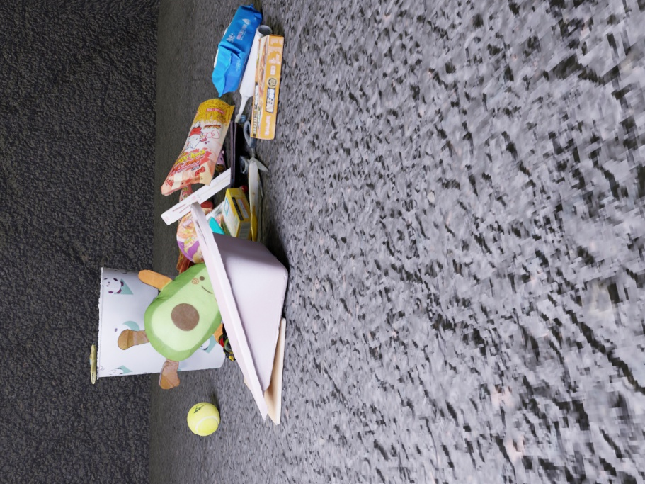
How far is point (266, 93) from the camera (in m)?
0.990
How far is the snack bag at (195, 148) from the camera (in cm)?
129.4
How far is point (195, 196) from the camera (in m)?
1.259
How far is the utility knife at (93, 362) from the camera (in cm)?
127.9
